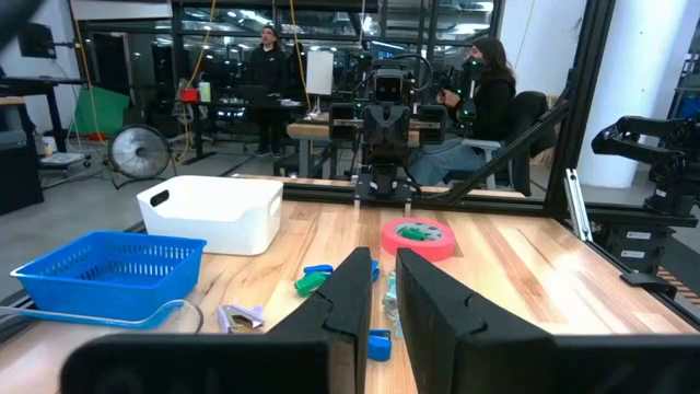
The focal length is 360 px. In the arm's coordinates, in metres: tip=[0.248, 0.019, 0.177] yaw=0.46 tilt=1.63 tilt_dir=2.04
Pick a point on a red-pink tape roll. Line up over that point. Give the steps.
Red-pink tape roll: pixel (435, 250)
Going straight down, the gripper lands: below the picture
Offset right in the picture ~ 0.119 m
Offset up in the picture ~ 0.392 m
Picture right, in the arm's axes = (cos(yaw), sin(yaw)) = (cos(0.46), sin(0.46)) = (0.896, 0.444)
Picture up, in the arm's axes = (-sin(yaw), cos(yaw)) = (-0.444, 0.896)
Move = offset right * picture right + offset up * picture up = 0.119 * (0.896, 0.444) + 0.392 * (-0.444, 0.896) = (-0.067, 0.404) m
Target = tip + move = (0.248, 0.019) + (-0.067, 0.404) = (0.181, 0.423) m
Distance to move = sqrt((-0.067)**2 + 0.404**2) = 0.410 m
Lined up before moving (within 0.02 m)? 0.410 >= 0.02, so no
